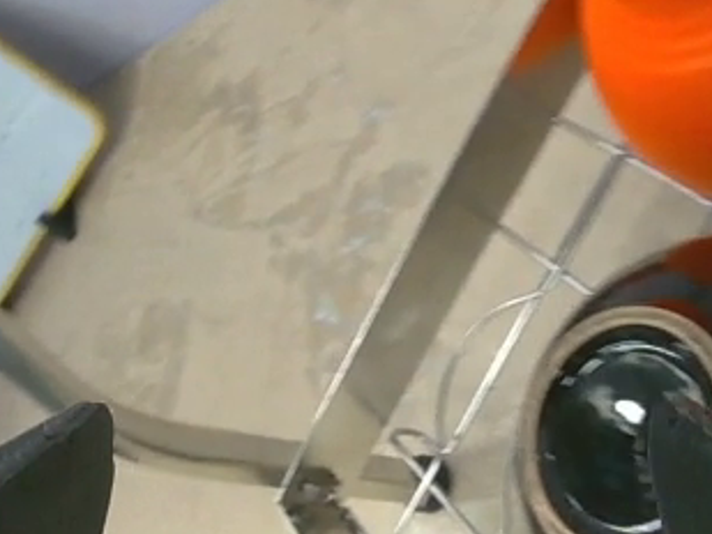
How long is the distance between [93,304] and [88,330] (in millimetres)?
19

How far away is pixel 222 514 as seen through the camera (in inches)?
19.01

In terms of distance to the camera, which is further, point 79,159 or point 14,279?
point 14,279

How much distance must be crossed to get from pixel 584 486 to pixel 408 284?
0.128 meters

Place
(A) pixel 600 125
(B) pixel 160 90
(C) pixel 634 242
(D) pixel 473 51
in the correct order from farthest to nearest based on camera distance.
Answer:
(B) pixel 160 90 → (D) pixel 473 51 → (A) pixel 600 125 → (C) pixel 634 242

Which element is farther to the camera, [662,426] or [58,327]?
[58,327]

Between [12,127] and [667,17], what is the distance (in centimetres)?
61.6

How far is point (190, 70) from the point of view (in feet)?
2.139

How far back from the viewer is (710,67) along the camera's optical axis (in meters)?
0.203

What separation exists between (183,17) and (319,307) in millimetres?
314

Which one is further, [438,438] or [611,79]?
[438,438]

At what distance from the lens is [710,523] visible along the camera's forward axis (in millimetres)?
119

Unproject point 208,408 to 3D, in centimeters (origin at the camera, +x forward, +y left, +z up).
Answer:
(52.1, 8.5, -8.2)

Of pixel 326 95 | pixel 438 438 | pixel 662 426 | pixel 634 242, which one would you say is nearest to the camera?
pixel 662 426

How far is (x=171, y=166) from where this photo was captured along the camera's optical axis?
0.635 meters

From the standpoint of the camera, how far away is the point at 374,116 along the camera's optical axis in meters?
0.461

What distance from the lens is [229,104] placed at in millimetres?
590

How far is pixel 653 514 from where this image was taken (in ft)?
0.545

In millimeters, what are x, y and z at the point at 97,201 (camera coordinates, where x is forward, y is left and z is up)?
(733, 206, 52)

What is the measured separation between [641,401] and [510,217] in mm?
200

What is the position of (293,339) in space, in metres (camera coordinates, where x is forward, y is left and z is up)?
(0.469, 0.032, -0.038)

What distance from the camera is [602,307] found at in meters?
0.192

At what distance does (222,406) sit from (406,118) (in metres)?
0.193
